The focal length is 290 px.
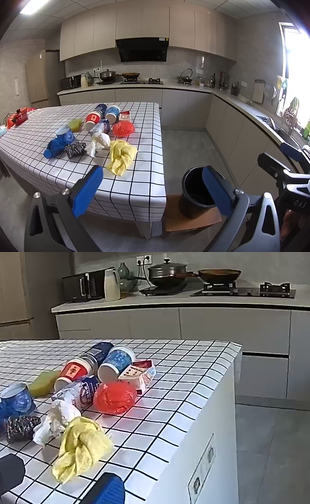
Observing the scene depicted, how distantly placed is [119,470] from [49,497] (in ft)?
0.36

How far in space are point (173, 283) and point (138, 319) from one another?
0.41 m

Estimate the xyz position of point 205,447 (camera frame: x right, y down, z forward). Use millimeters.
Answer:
(113, 158, 640)

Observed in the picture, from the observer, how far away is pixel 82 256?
2892 mm

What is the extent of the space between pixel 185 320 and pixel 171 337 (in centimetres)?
17.9

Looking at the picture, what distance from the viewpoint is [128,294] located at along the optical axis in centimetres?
244.4

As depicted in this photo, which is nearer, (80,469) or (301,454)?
(80,469)

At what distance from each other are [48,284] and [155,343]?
2229 mm

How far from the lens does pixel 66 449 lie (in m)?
0.41

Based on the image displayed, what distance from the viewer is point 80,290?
8.289 ft

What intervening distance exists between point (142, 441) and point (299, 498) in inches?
45.48

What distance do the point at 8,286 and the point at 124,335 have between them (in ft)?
4.45

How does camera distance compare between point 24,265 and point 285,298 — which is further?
point 24,265

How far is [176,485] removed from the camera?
0.47 metres

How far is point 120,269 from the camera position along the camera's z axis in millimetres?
2576

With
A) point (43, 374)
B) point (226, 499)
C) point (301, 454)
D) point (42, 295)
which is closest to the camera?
point (43, 374)

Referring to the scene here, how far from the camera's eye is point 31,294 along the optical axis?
8.104ft

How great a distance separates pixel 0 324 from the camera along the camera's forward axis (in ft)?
9.13

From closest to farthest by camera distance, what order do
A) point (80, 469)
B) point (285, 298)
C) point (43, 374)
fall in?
point (80, 469)
point (43, 374)
point (285, 298)

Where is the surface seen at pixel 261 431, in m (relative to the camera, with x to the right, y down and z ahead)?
(0.686, 0.350, 1.774)

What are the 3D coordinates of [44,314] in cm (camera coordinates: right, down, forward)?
(-111.3, -61.0, 265.8)

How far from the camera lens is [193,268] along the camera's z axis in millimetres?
2395
